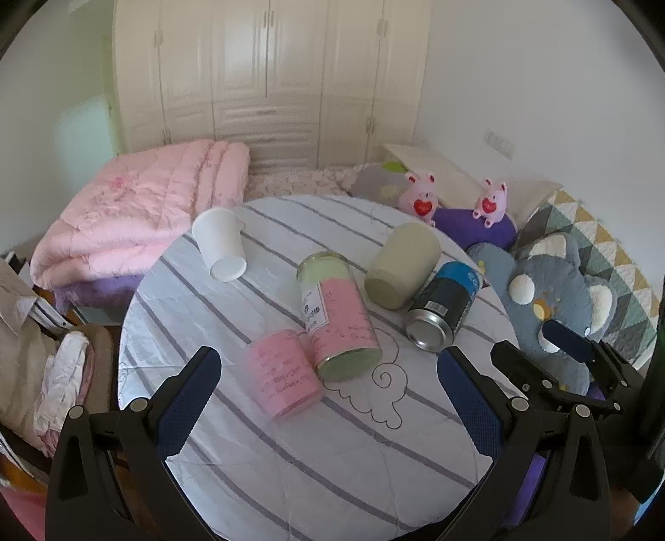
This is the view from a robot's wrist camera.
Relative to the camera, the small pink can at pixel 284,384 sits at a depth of 20 cm.
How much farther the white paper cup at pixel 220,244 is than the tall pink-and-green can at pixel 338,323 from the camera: 8 cm.
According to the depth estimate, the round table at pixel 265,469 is 18 cm from the camera.
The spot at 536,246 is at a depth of 67 cm.
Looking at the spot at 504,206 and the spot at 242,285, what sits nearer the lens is the spot at 242,285.
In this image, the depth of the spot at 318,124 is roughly 176 cm.
